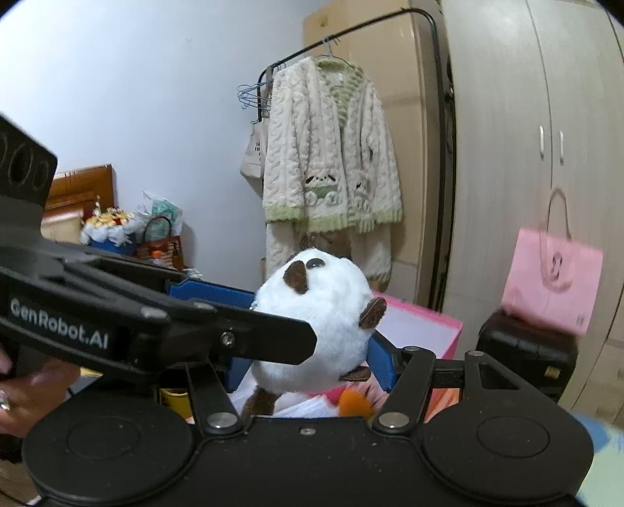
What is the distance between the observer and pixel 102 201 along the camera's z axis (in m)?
1.014

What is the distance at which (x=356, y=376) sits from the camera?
13.5cm

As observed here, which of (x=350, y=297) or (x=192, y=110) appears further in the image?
(x=192, y=110)

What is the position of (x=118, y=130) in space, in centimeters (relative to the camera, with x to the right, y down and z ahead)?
(-84.9, -63.7, 100.0)

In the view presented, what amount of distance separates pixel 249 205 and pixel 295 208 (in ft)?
2.272

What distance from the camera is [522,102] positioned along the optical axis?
621mm

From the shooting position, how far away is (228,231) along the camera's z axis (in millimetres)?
1484

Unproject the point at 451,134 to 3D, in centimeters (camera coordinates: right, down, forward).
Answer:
(62.7, -59.4, 105.4)

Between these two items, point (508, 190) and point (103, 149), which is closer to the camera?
point (508, 190)

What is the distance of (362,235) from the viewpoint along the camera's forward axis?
1223 millimetres

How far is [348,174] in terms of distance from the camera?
995 millimetres

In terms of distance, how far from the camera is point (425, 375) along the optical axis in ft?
0.257

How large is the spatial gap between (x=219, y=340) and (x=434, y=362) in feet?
0.235

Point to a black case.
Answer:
(527, 353)

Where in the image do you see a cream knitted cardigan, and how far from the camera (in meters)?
[332,172], 0.936 meters

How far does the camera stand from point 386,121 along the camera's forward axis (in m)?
1.093

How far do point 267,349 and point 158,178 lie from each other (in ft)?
4.462

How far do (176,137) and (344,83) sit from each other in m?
0.805
